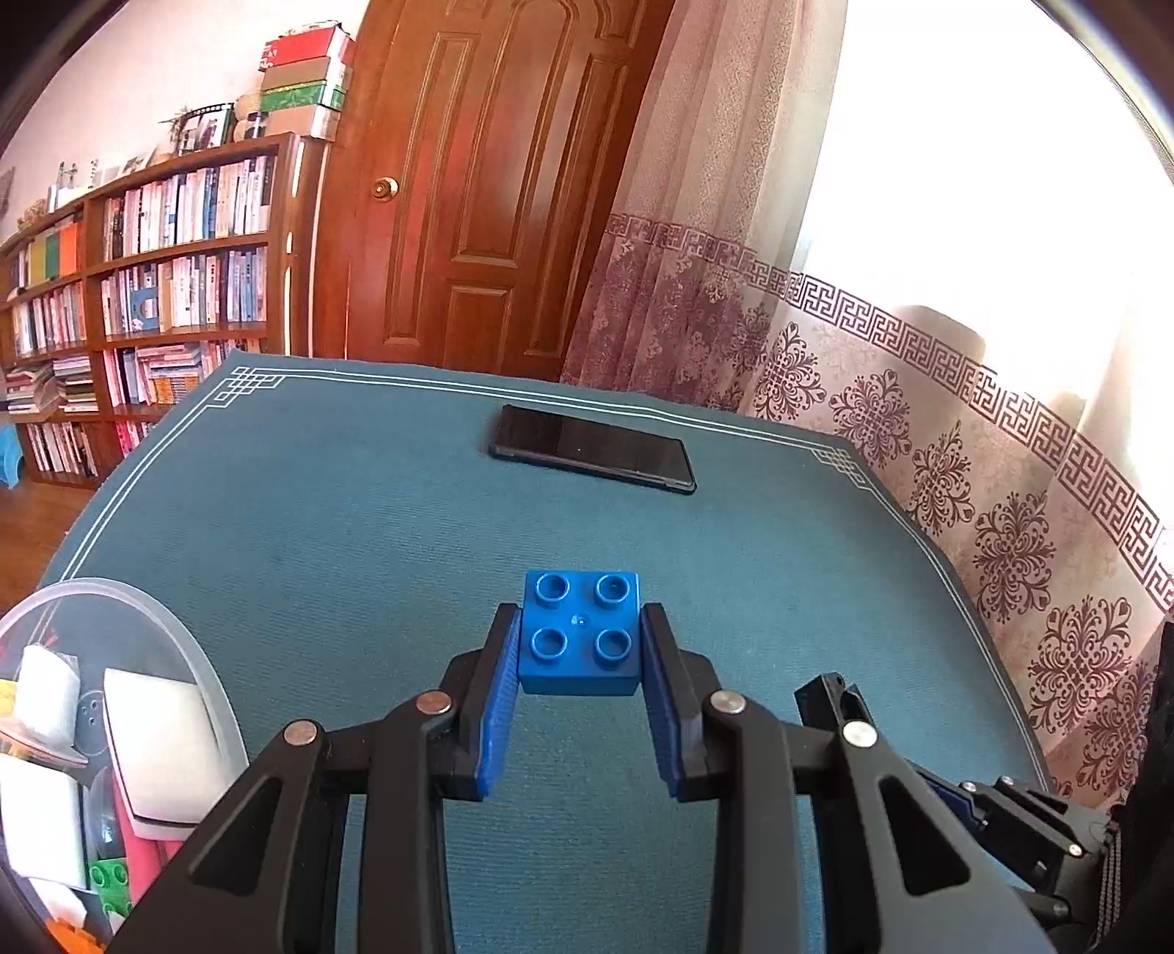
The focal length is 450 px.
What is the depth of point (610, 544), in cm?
28.3
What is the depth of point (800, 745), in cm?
6.7
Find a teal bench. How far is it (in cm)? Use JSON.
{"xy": [331, 514], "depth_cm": 24.6}
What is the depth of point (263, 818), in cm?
4.5
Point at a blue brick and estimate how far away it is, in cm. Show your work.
Position in the image: (580, 635)
Endpoints: (579, 571), (579, 696)
Apparent size = 696 − 571 = 125 px
Real size ≈ 3.3 cm
Depth = focal length × real size ÷ apparent size = 450 × 3.3 ÷ 125 = 11.9 cm
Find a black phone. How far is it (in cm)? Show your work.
Position in the image: (593, 448)
Endpoints: (490, 428), (691, 468)
Apparent size = √((691 − 490)² + (468 − 428)²) = 205 px
Real size ≈ 16.7 cm
Depth = focal length × real size ÷ apparent size = 450 × 16.7 ÷ 205 = 36.7 cm
